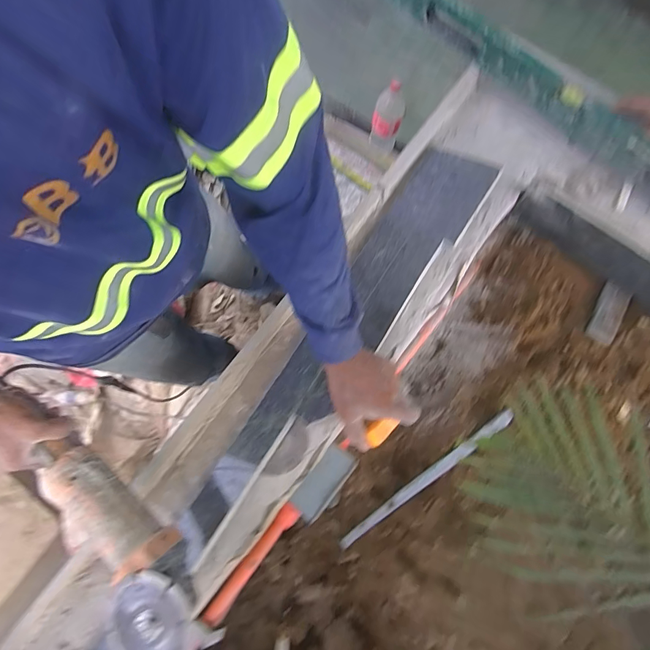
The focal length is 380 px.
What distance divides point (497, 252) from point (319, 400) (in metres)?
0.456

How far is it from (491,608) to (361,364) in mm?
407

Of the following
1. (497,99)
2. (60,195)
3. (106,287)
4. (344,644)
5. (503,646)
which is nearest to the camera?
(60,195)

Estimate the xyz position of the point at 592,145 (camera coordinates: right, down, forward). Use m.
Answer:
(0.454, -0.304, 0.656)

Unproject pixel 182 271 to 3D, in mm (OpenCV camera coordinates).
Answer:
(-183, -68, 493)

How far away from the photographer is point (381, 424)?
20.41 inches

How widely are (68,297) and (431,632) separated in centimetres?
67.1

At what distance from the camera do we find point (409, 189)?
679 mm

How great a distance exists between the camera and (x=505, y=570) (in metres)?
0.574

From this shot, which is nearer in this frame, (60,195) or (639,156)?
(60,195)

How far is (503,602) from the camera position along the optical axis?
1.809 feet

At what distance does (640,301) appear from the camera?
688mm

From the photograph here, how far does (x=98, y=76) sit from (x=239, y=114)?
94 millimetres

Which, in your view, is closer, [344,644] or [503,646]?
[503,646]

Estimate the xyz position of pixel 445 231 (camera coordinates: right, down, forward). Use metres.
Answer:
(0.201, -0.154, 0.640)

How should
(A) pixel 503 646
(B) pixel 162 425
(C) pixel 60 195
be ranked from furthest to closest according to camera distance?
1. (B) pixel 162 425
2. (A) pixel 503 646
3. (C) pixel 60 195

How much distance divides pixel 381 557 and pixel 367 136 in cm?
139.3

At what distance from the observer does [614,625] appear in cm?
48.4

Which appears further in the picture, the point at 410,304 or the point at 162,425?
the point at 162,425

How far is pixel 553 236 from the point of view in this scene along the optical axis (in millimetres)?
704

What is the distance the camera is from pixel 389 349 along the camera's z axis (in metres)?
0.626

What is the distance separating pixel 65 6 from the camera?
0.159m

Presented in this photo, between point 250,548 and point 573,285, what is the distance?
706 mm
